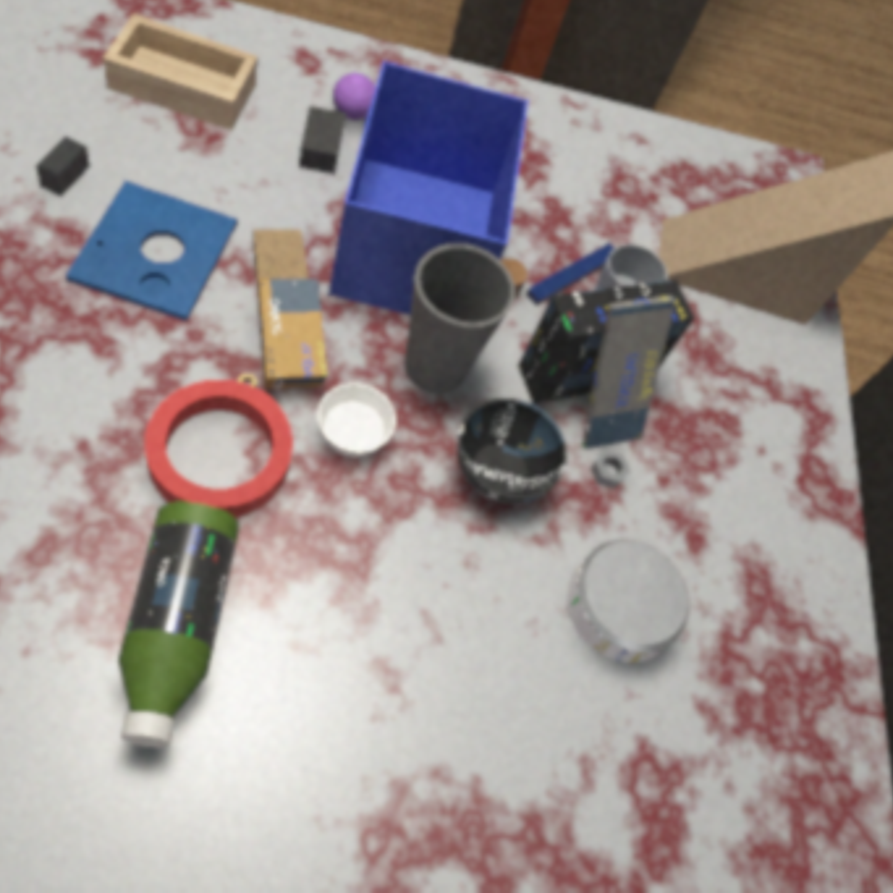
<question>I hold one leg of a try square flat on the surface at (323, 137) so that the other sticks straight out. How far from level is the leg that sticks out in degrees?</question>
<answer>89 degrees</answer>
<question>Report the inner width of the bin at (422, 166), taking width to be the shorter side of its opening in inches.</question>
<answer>4.8 in</answer>
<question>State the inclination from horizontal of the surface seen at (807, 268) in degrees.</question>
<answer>90 degrees</answer>
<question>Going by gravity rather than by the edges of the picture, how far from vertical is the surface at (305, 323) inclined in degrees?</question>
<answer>76 degrees</answer>
